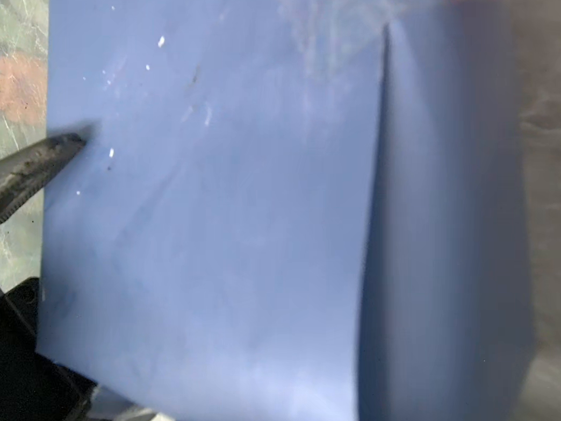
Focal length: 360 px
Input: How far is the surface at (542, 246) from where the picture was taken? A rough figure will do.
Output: 103 mm
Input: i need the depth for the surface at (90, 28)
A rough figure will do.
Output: 109 mm
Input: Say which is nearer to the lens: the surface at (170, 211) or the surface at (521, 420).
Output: The surface at (170, 211)
